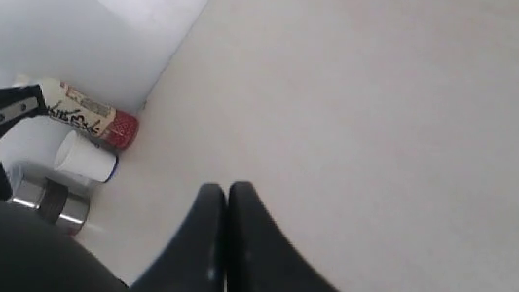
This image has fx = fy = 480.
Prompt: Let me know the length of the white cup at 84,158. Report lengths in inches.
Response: 4.2 inches

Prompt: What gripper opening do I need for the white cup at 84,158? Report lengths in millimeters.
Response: 59 millimeters

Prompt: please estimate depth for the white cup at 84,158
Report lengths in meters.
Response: 0.846 meters

